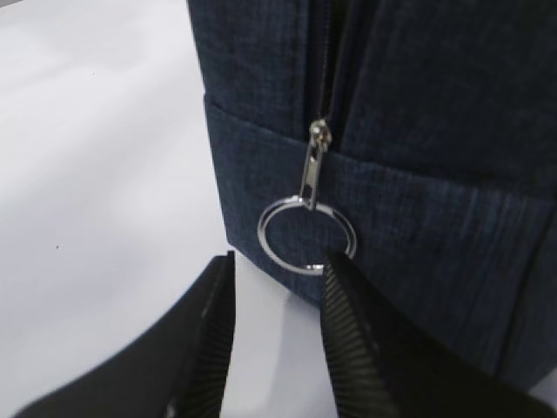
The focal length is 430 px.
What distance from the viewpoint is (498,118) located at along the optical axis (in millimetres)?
84

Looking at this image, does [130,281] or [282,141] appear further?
[130,281]

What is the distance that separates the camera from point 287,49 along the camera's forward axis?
101 mm

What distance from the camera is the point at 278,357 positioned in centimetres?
16.3

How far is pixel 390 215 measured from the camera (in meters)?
0.113

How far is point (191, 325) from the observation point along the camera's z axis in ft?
0.269

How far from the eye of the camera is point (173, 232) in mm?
221

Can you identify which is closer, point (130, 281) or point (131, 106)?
point (130, 281)

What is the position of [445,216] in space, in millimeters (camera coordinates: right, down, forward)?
(41, 6, 106)

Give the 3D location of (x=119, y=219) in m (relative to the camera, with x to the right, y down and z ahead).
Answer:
(-0.088, 0.014, 0.234)

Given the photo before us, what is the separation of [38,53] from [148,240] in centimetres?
34.0

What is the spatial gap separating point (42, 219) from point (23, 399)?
0.108 metres

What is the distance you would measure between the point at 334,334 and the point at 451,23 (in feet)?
0.237

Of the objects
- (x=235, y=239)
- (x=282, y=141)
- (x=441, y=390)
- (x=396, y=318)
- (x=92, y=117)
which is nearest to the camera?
(x=441, y=390)

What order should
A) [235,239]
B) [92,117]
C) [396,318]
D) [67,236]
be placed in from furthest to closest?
[92,117]
[67,236]
[235,239]
[396,318]

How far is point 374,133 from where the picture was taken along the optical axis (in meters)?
0.100

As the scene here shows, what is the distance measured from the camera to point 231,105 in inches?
4.74

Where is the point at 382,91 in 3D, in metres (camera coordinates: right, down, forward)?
(0.022, -0.022, 0.091)

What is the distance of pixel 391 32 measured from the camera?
0.268 ft

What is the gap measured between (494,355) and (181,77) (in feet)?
1.031

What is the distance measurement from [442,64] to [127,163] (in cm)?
23.2

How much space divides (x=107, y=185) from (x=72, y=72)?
0.197 meters

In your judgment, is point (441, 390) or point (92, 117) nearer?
point (441, 390)
